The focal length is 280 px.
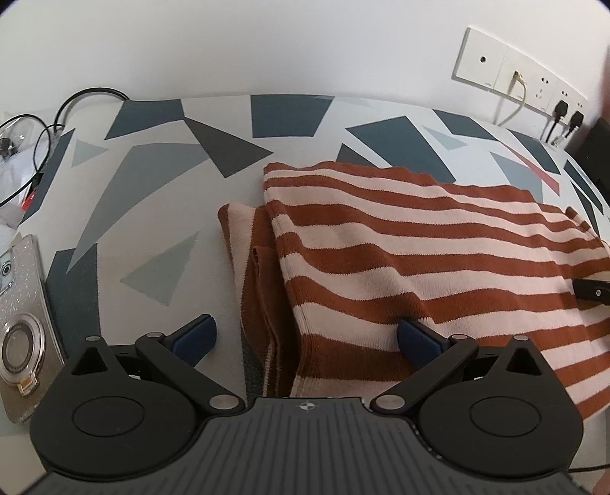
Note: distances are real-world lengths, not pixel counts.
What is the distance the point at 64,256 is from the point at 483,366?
27.9 centimetres

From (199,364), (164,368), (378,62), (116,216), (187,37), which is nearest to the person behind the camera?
(164,368)

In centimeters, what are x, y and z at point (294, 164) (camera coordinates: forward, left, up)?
(24.0, 1.0, 7.6)

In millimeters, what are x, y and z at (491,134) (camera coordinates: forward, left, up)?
(347, -291, 183)

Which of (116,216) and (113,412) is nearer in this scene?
(113,412)

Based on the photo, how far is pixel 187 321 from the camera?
0.15 m

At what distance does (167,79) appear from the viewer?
28.6cm

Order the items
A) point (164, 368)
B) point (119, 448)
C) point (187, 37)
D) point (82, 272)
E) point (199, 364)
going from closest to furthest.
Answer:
1. point (119, 448)
2. point (164, 368)
3. point (199, 364)
4. point (82, 272)
5. point (187, 37)

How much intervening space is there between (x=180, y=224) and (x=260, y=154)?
3.94 inches

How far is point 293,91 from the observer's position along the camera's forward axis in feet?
1.10

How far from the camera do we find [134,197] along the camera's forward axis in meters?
0.21

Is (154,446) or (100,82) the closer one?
(154,446)

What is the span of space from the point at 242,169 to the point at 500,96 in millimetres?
441

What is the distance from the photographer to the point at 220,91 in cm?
31.8

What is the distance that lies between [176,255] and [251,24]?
0.28 metres

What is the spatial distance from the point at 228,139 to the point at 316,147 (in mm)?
86

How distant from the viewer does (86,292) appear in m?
0.15

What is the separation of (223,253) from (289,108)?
211 mm

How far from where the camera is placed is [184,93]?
309mm

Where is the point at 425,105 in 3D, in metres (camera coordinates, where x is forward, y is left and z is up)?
(0.362, -0.181, 0.221)

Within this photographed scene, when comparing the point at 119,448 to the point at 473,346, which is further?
the point at 473,346

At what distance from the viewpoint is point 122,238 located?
0.597 feet

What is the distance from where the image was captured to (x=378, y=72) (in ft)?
1.05
